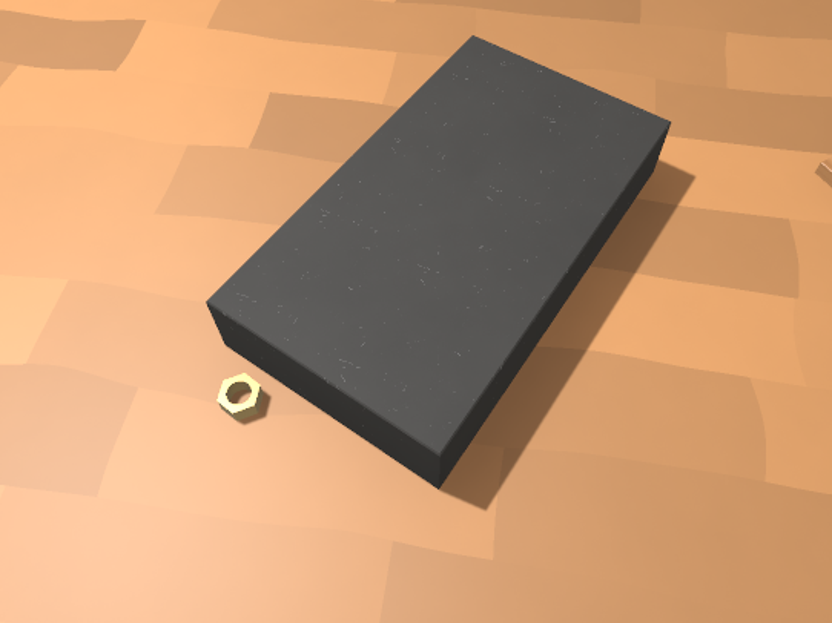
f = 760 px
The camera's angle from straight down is 31 degrees.
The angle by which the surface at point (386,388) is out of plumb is 90 degrees.
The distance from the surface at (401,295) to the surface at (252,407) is 0.09 meters.
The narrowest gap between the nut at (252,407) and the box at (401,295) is 0.01 meters.
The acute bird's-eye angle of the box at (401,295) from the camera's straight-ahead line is 36 degrees.
